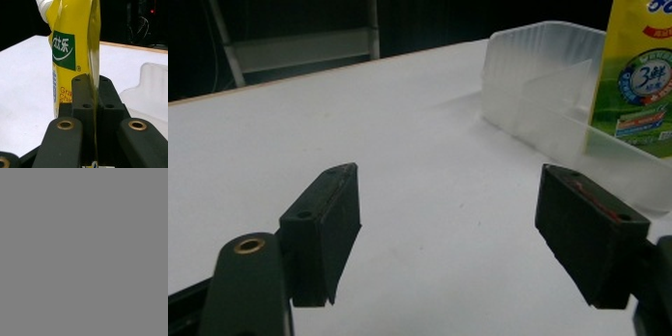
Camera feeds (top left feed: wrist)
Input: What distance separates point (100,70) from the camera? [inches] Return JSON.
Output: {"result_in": 18.5}
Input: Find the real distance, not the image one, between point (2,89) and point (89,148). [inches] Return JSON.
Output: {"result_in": 16.8}
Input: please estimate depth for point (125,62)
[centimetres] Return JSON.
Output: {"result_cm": 48.6}
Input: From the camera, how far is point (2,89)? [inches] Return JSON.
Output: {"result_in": 18.3}
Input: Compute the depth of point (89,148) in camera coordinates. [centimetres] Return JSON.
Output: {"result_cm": 8.2}
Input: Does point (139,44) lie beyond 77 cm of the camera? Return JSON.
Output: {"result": true}
